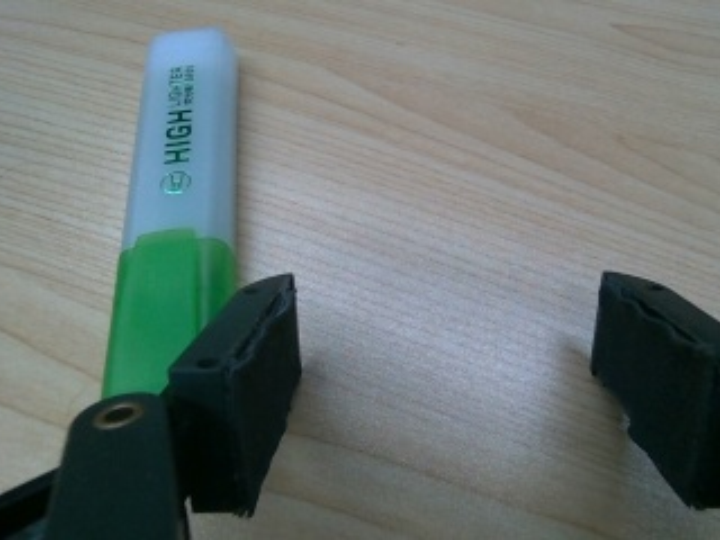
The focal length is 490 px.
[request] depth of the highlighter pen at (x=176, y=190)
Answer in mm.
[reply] Maybe 121 millimeters.
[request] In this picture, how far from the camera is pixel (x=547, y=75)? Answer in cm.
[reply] It's roughly 15.3 centimeters from the lens.
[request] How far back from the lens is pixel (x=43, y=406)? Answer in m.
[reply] It's roughly 0.111 meters from the lens.
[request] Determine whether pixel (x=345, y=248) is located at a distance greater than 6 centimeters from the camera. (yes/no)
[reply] yes
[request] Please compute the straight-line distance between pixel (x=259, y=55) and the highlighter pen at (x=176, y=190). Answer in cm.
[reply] Roughly 7.1 centimeters.
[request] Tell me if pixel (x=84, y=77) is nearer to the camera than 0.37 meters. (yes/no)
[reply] yes
